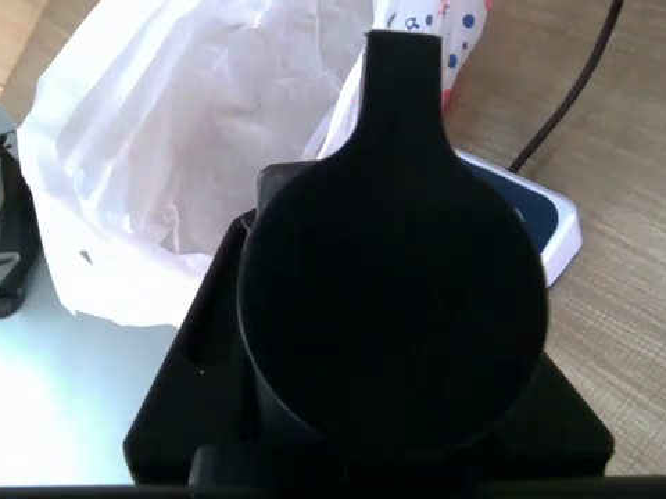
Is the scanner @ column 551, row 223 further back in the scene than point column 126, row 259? no
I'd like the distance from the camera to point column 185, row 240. 37.4cm
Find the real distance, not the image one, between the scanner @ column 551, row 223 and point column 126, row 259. 26.0cm
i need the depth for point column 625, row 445 23.4cm
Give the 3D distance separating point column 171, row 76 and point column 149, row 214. 11.3cm
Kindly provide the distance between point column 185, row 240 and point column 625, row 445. 32.2cm
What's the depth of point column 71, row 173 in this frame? 33.3cm
